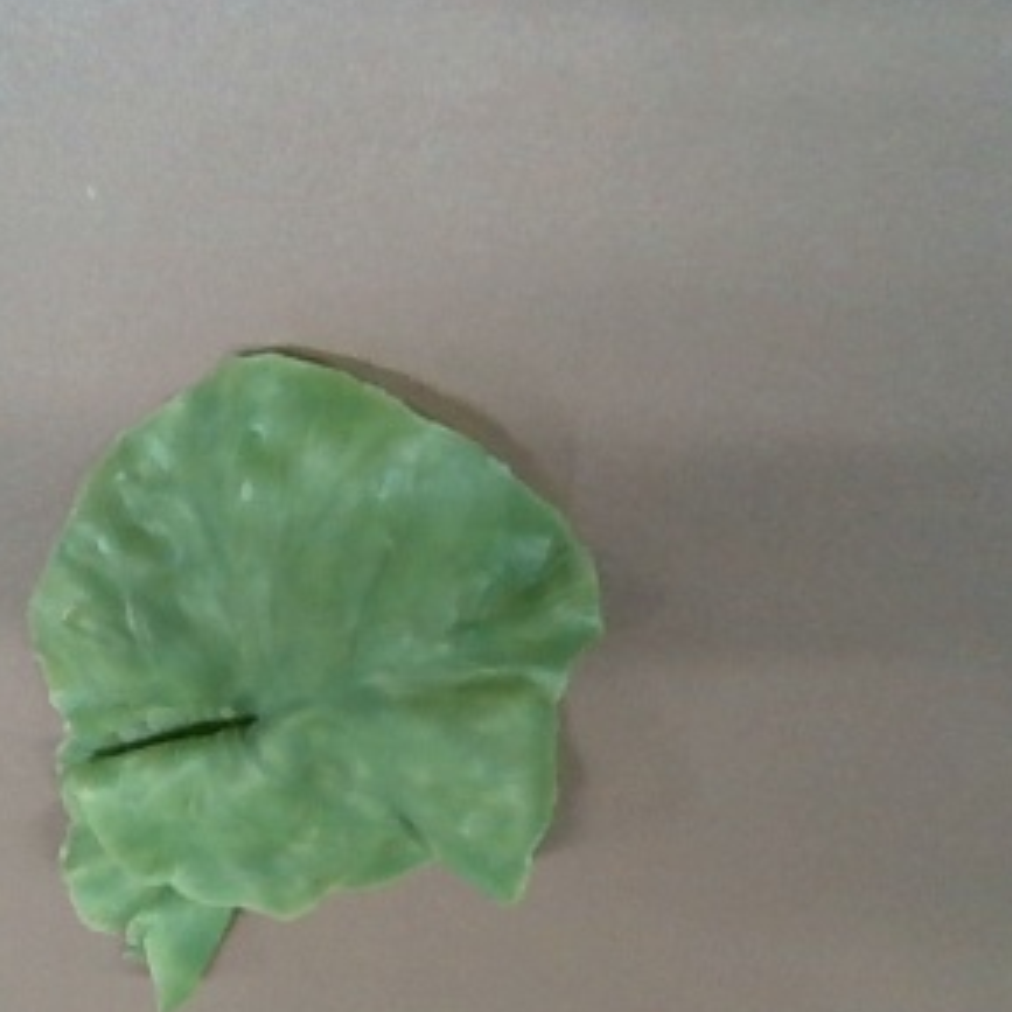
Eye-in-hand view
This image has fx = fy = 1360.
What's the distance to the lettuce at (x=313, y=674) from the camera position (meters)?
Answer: The z-distance from the camera to the lettuce at (x=313, y=674) is 0.245 meters.
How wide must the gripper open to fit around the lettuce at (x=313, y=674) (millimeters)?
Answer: The lettuce at (x=313, y=674) measures 106 millimeters across.
